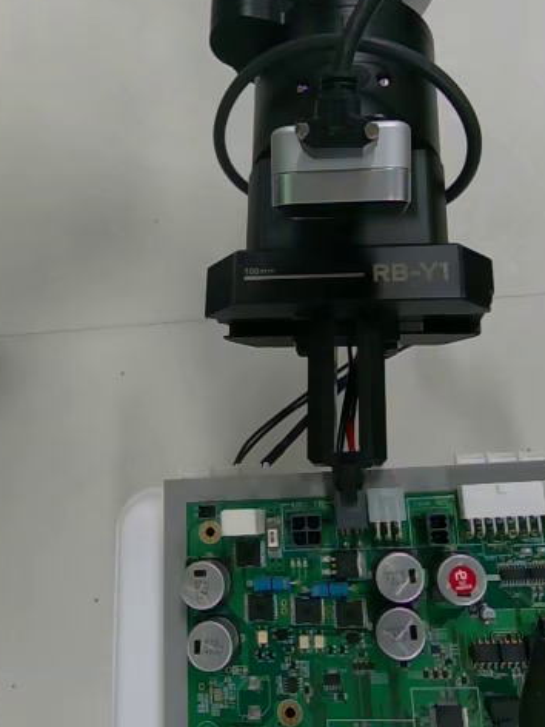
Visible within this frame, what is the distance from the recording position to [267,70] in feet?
0.818

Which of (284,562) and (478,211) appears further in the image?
(478,211)

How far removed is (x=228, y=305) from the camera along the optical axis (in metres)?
0.241

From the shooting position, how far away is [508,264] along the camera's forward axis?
420 mm

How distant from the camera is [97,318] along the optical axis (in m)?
0.451

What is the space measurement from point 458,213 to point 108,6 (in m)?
0.367

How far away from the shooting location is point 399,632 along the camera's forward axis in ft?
0.719

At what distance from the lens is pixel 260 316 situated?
25.3 centimetres

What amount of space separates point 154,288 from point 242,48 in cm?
21.1

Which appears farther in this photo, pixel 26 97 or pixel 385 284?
pixel 26 97

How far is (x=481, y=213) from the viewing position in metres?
0.434

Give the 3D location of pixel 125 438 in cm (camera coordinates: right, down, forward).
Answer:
(-10.3, 5.2, 42.2)

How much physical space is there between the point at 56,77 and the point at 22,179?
0.103 m

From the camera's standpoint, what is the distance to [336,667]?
234mm

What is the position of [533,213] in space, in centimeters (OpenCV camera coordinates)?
(18.5, -10.6, 42.8)

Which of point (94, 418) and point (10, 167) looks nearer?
point (94, 418)

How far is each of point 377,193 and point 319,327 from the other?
8.8 centimetres
